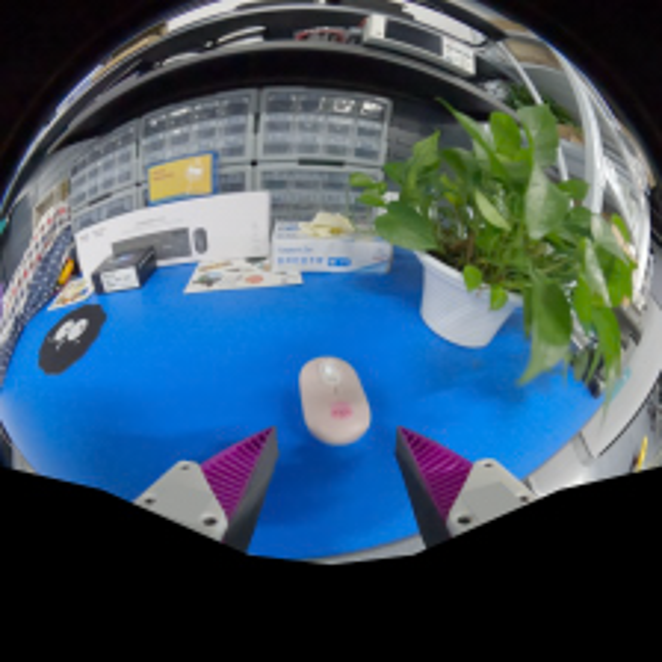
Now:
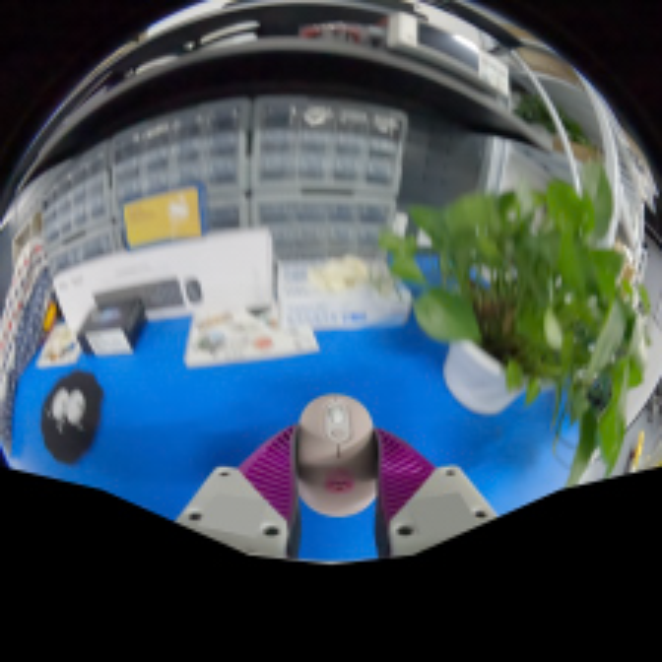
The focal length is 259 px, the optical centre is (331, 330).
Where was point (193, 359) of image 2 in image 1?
[191, 289]
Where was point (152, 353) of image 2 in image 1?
[157, 290]
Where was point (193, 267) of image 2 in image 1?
[202, 220]
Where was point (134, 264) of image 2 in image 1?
[152, 216]
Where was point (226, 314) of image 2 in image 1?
[226, 262]
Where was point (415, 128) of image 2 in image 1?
[406, 117]
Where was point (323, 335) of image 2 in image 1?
[309, 275]
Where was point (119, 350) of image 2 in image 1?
[128, 286]
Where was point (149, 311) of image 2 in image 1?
[159, 261]
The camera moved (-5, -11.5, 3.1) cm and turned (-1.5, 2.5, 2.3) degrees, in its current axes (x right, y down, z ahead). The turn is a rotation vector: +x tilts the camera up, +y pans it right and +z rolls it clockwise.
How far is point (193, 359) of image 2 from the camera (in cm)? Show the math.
Same point in image 1: (191, 289)
Lens distortion: too large to triangulate
Depth ≈ 35.7 cm
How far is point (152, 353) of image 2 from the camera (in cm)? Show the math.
Same point in image 1: (157, 290)
Lens distortion: too large to triangulate
Depth ≈ 35.6 cm
